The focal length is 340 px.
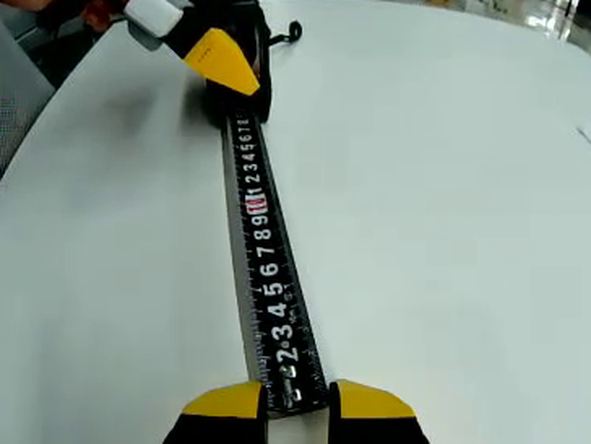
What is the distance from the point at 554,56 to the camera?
1.585ft

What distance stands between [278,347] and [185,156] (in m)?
0.144

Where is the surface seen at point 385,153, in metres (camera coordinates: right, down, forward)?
(0.061, -0.046, 0.223)

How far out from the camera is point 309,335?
124 millimetres

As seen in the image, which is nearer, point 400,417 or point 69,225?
point 400,417

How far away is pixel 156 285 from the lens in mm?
153

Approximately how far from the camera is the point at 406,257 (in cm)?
16.9

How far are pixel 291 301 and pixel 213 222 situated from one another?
69 millimetres

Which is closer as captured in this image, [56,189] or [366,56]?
[56,189]

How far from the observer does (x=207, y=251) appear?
0.167 m

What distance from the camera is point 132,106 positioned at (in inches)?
10.38

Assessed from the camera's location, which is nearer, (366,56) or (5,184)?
(5,184)

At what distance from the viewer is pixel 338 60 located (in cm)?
31.8

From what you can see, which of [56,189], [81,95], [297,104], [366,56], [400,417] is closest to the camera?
[400,417]

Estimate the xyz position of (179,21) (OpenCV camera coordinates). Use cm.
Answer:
(-7.1, -12.0, 17.4)

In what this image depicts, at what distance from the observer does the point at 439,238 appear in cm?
17.8

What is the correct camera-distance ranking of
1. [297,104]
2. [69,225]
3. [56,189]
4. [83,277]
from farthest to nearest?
[297,104]
[56,189]
[69,225]
[83,277]

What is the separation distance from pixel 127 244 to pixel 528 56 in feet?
2.061

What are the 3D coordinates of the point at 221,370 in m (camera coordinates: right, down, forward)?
(-0.030, 0.060, 0.129)

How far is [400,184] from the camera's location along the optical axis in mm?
204

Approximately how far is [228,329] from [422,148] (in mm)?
178

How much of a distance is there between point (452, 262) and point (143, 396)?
161 millimetres

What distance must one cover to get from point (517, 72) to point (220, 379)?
1.611 ft
